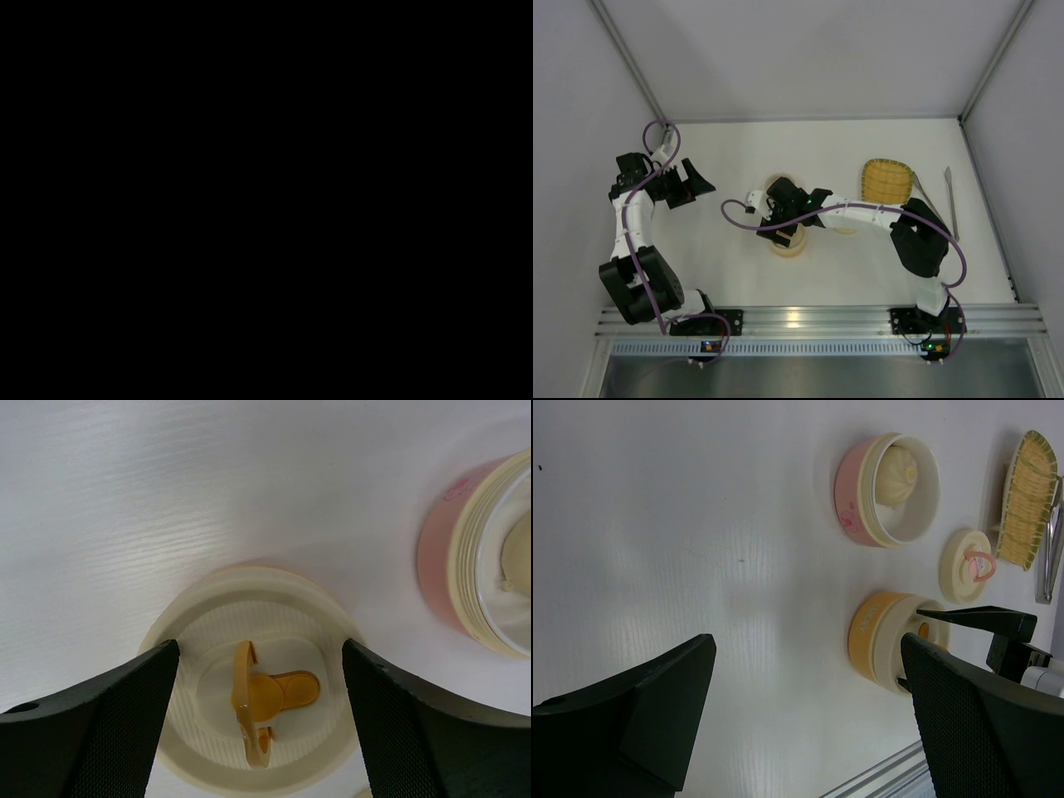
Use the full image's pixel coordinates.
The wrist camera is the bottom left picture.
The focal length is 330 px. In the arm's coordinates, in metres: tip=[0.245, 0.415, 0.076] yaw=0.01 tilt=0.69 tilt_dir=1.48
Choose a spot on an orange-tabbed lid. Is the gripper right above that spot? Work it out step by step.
Orange-tabbed lid: pixel (207, 632)
Where the gripper would land: (257, 645)
Error right in the image ≈ -0.023 m
Error up in the image ≈ 0.005 m
Image right, in the arm's axes = (cos(yaw), sin(yaw)) = (cos(0.01), sin(0.01)) = (1.000, 0.010)
Image up, in the arm's axes = (-sin(yaw), cos(yaw)) = (-0.010, 1.000)
Move = error right × image right + error up × image up = -0.023 × (1.000, 0.010) + 0.005 × (-0.010, 1.000) = (-0.023, 0.005) m
Target = tip + move = (0.245, 0.415) + (-0.023, 0.005) = (0.222, 0.420) m
Distance to move = √((-0.023)² + 0.005²) = 0.024 m
Lined up (within 0.02 m)? 0.024 ≥ 0.02, so no
